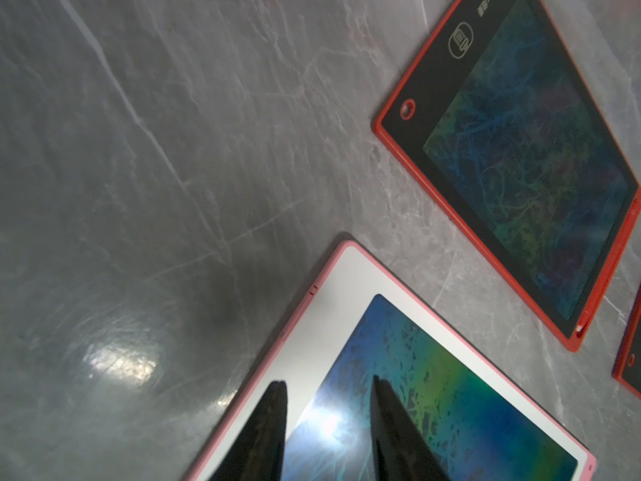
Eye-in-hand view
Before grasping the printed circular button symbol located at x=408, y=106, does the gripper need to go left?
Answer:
Nope.
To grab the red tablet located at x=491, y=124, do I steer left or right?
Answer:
right
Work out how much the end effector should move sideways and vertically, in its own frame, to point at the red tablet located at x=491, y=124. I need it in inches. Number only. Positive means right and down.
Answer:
[3.7, -2.9]
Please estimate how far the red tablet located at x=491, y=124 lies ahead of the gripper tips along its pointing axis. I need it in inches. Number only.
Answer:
4.5
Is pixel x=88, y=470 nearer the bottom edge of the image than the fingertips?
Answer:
Yep.
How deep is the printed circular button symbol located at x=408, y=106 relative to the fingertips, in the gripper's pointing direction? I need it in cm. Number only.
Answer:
9.5
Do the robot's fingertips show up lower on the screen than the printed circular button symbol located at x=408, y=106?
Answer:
Yep.
